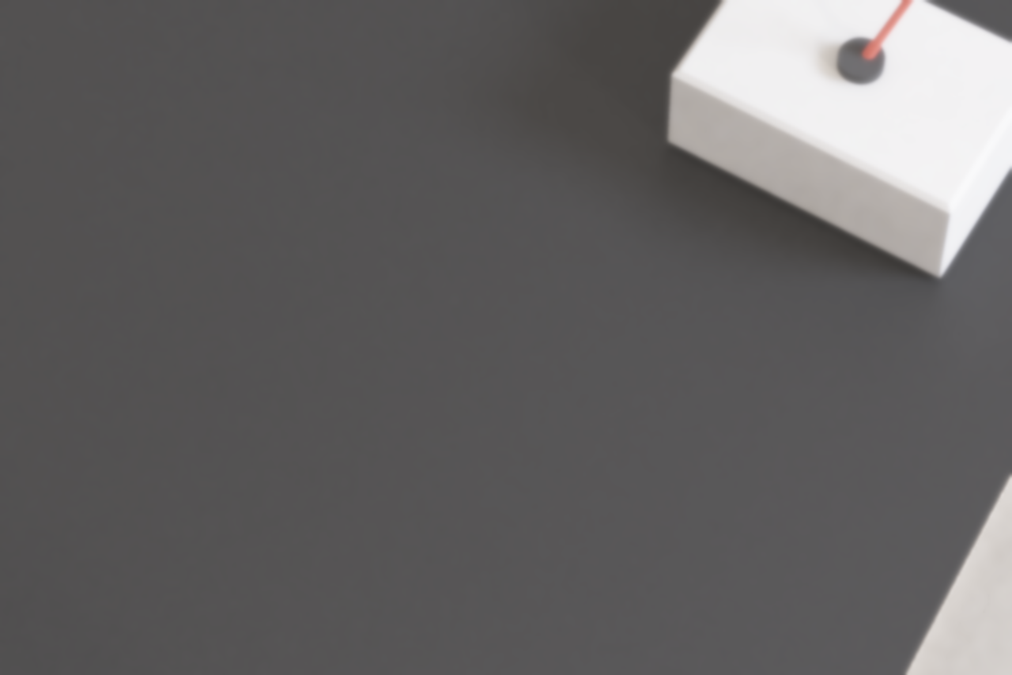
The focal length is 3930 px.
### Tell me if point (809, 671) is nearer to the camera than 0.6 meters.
no

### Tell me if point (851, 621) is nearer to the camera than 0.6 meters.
no

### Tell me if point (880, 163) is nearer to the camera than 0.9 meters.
no

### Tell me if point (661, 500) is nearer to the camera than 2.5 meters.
yes

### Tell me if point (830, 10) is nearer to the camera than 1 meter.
no

